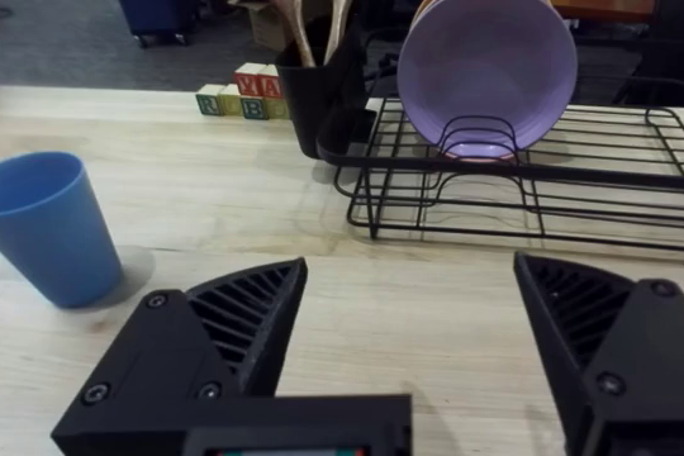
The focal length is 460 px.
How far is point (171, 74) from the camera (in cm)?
298.4
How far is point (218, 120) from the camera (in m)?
0.594
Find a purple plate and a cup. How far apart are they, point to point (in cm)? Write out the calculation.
Purple plate: pixel (487, 74), depth ≈ 47.9 cm
Cup: pixel (56, 228), depth ≈ 31.1 cm
Offset in the image plane ≈ 35.6 cm
Depth offset = 47.9 - 31.1 = 16.8 cm
Total distance = sqrt(offset in the image plane^2 + depth offset^2) = sqrt(35.6^2 + 16.8^2) = 39.4 cm
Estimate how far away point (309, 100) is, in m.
0.419
